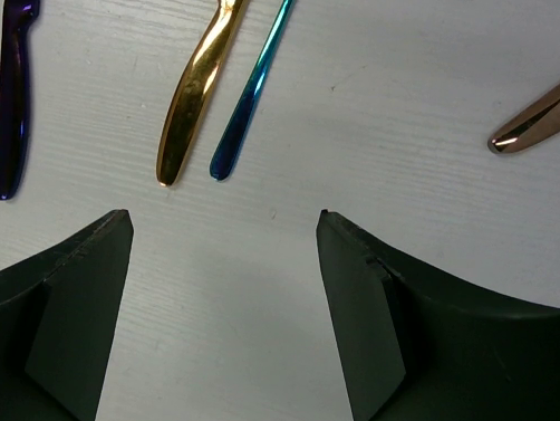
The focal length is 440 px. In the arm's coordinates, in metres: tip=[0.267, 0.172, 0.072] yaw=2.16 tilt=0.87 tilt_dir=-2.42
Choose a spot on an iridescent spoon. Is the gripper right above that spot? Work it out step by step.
Iridescent spoon: at (223, 161)
Going straight down, the gripper lands at: (247, 201)
Gap right in the image ~ -0.011 m
Gap up in the image ~ 0.019 m
Image right, in the arm's axes = (cos(yaw), sin(yaw)) = (cos(2.16), sin(2.16)) = (-0.556, 0.831)
Image up, in the arm's axes = (-sin(yaw), cos(yaw)) = (-0.831, -0.556)
Move = gap right * image right + gap up * image up = -0.011 * (-0.556, 0.831) + 0.019 * (-0.831, -0.556) = (-0.010, -0.020) m
Target = tip + move = (0.267, 0.172) + (-0.010, -0.020) = (0.257, 0.152) m
Length of the move = sqrt((-0.010)**2 + (-0.020)**2) = 0.022 m
Lined up (within 0.02 m)? 0.022 >= 0.02, so no
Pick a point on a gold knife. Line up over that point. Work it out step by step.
Gold knife: at (556, 111)
Going straight down, the gripper lands at: (247, 201)
Gap right in the image ~ 0.138 m
Gap up in the image ~ 0.040 m
Image right, in the arm's axes = (cos(yaw), sin(yaw)) = (cos(2.16), sin(2.16)) = (-0.556, 0.831)
Image up, in the arm's axes = (-sin(yaw), cos(yaw)) = (-0.831, -0.556)
Move = gap right * image right + gap up * image up = 0.138 * (-0.556, 0.831) + 0.040 * (-0.831, -0.556) = (-0.110, 0.092) m
Target = tip + move = (0.267, 0.172) + (-0.110, 0.092) = (0.157, 0.264) m
Length of the move = sqrt((-0.110)**2 + 0.092**2) = 0.143 m
Lined up to begin with (within 0.02 m)? 0.143 >= 0.02, so no
